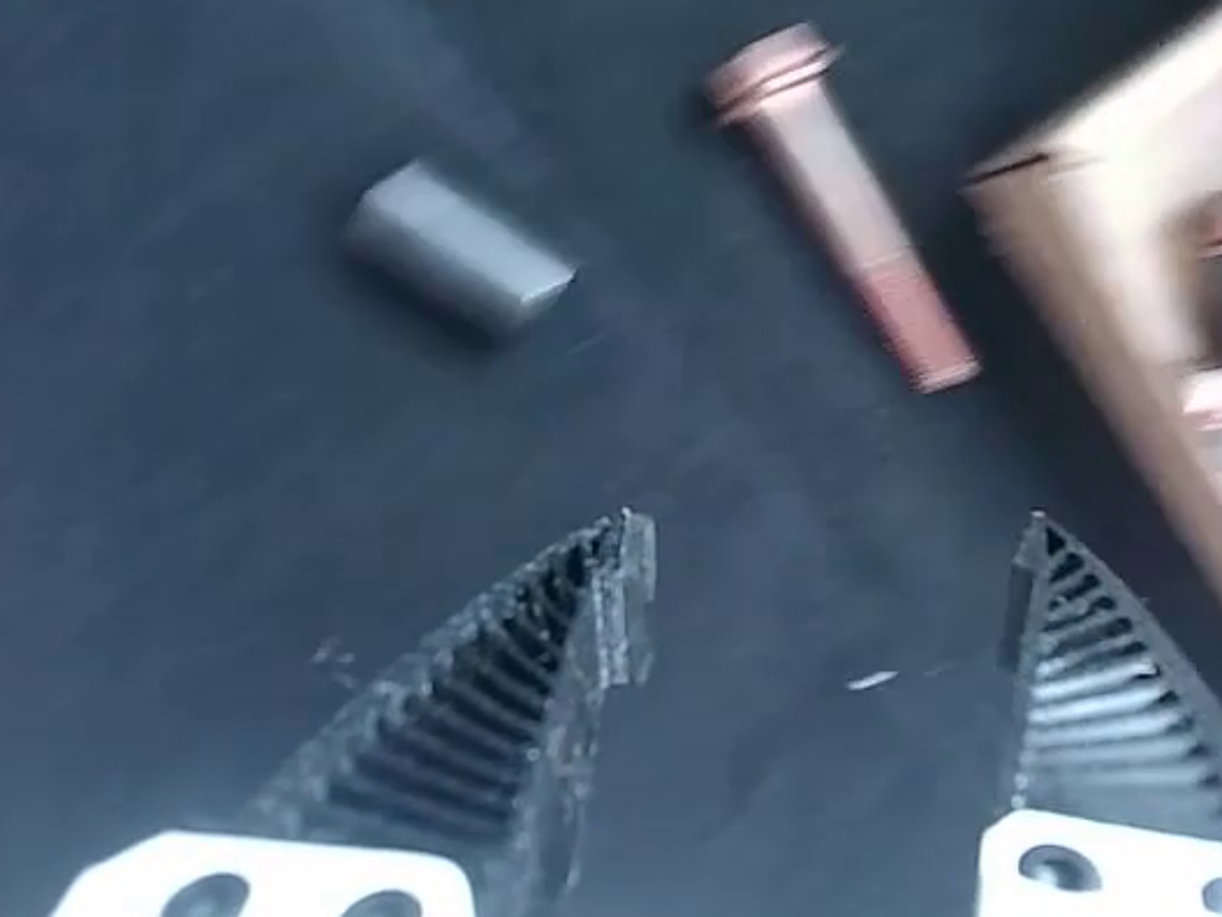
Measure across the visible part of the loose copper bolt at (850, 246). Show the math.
Physical size ~ 7.5 cm
Endpoints: (755, 43), (916, 387)
Size in the image = sqrt((916 - 755)**2 + (387 - 43)**2) = 380 px
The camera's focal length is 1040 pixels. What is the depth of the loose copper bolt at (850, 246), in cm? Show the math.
Depth = focal length * physical size / size in the image = 1040 * 7.5 / 380 = 20.5 cm
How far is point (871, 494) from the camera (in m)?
0.217
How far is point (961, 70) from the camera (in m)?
0.209
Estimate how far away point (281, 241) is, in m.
0.200
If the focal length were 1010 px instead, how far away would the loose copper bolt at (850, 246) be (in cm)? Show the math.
Depth = focal length * physical size / size in the image = 1010 * 7.5 / 380 = 19.9 cm
